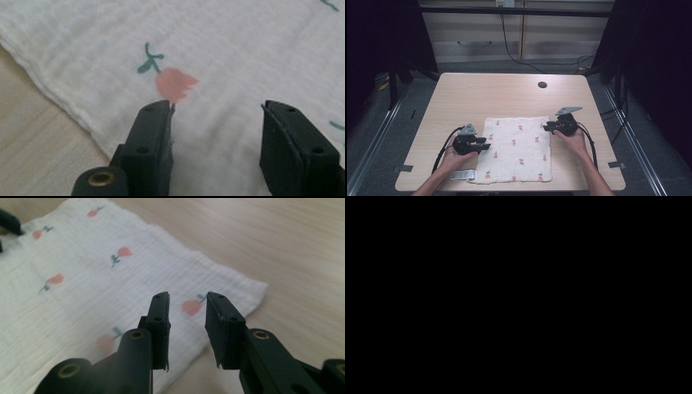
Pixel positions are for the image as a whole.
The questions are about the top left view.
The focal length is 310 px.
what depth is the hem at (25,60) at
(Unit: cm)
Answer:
11.0 centimeters
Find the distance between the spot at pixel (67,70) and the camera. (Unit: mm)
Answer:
112 millimeters
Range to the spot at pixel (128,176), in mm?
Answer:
71 millimeters
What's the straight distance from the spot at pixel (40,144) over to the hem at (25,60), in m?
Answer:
0.029 meters
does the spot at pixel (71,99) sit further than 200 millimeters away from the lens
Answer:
no
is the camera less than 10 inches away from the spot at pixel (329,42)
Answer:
yes
